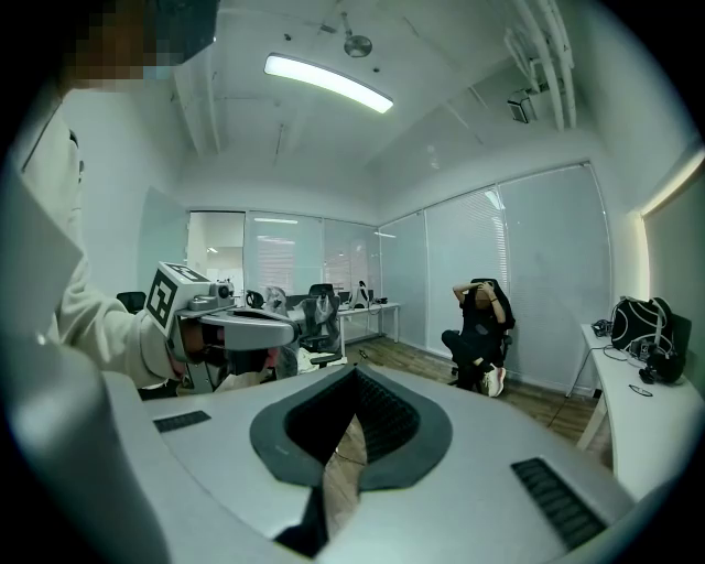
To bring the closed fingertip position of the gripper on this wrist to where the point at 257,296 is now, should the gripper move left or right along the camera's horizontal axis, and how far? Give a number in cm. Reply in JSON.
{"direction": "left", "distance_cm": 99.1}

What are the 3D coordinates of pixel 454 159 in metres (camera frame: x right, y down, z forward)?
(1.376, -1.790, 1.850)

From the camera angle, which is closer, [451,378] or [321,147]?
[451,378]

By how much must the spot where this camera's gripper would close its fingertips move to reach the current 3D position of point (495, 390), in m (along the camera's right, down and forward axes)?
(0.893, 0.629, 0.679)

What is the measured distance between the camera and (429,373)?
1.863 meters

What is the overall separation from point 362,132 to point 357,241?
1.923m

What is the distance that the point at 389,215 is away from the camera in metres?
3.022

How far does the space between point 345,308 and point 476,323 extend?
1.773 m

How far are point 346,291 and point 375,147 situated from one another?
2.709 metres

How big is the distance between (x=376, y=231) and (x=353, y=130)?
1897mm

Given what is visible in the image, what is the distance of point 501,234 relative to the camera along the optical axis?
1.548 meters

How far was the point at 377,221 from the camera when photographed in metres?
3.304

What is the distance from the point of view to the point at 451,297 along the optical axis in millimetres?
2152

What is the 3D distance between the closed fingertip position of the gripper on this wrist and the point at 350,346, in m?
3.024

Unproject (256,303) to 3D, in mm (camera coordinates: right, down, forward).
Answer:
(-1027, 189, 1536)

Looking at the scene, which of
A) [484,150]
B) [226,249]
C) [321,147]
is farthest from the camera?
[321,147]

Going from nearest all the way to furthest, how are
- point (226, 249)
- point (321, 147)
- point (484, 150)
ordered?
point (484, 150) → point (226, 249) → point (321, 147)

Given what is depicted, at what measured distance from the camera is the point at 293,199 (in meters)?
2.488

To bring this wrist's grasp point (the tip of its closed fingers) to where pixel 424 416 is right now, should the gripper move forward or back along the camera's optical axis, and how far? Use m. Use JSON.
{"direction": "back", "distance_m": 0.049}

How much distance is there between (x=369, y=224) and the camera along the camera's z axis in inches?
126.67

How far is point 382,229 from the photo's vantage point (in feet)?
10.666

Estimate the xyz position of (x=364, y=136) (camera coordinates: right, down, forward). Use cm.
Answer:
(10.7, -249.1, 225.2)

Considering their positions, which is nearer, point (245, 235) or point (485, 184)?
point (485, 184)

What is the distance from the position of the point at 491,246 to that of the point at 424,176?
4.966 feet

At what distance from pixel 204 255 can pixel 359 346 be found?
294.3 cm

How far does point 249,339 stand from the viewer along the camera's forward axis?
0.514 feet

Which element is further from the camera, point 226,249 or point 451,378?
point 226,249
